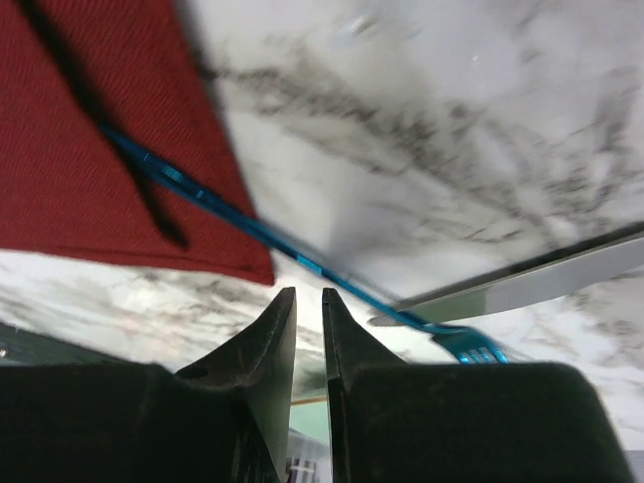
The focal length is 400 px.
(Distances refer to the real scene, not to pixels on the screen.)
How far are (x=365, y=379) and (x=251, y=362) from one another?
5.2cm

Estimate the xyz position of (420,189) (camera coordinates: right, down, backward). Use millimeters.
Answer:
(26, -15, -109)

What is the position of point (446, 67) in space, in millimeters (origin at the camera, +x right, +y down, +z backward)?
(25, -36, -80)

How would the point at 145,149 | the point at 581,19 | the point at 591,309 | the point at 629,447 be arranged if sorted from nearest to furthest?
the point at 581,19 → the point at 145,149 → the point at 591,309 → the point at 629,447

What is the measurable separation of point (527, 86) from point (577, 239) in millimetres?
57

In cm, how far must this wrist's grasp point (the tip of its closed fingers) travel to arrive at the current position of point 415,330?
6.4

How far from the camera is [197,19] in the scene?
8.0cm

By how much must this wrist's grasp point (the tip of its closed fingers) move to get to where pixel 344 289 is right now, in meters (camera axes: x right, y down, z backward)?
(0.014, -0.001, -0.011)

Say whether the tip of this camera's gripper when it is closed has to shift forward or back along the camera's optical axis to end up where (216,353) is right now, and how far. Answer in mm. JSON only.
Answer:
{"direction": "back", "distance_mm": 63}

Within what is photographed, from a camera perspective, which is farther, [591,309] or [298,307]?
[298,307]

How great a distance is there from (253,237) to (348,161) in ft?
0.168

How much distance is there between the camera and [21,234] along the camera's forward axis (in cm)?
17.1

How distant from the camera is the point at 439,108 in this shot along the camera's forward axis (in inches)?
3.45

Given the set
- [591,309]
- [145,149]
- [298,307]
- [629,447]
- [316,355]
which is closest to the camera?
[145,149]

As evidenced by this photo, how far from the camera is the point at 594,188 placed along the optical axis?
98 mm

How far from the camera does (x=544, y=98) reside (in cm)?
8.1

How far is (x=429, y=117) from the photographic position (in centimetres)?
9.0

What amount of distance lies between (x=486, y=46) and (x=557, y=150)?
32 mm

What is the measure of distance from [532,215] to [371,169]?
47mm

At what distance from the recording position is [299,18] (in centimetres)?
7.7

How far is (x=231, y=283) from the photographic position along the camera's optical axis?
0.581ft

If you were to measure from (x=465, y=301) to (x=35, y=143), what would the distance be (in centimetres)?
15.4

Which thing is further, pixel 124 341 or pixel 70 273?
pixel 124 341

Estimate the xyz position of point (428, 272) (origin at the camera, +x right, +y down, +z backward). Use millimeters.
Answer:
(37, 10, -142)

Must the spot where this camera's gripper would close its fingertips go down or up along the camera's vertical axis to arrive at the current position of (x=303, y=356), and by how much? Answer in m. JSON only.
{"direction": "down", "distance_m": 0.050}

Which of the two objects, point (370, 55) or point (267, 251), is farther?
point (267, 251)

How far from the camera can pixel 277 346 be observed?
92mm
